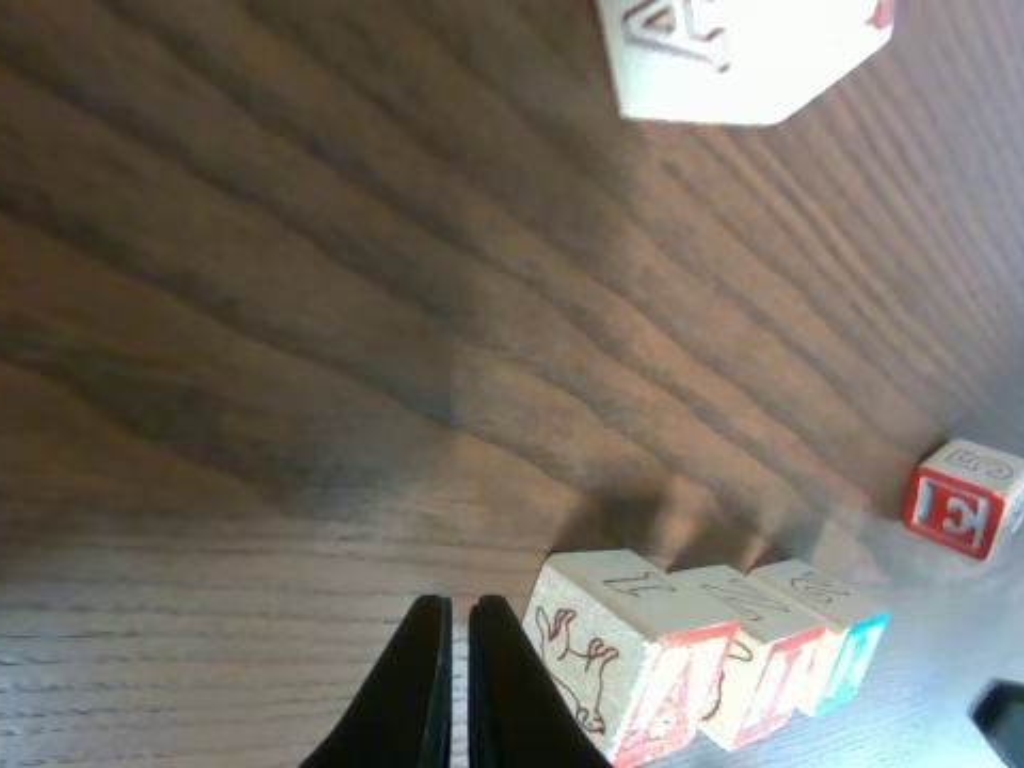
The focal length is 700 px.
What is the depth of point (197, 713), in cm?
11.0
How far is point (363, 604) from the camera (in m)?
0.123
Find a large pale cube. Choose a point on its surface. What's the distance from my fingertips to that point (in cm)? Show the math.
Where the fingertips would meet: pixel (449, 630), depth ≈ 9.5 cm
Large pale cube: pixel (717, 60), depth ≈ 10.2 cm
Ahead = object depth - fingertip depth = 10.2 - 9.5 = 0.7 cm
Right of the fingertips ≈ 4.0 cm
Down from the fingertips ≈ -8.2 cm
Distance = √(ahead² + right² + down²) = √(0.7² + 4.0² + (-8.2)²) = 9.2 cm
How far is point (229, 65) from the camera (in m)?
0.082
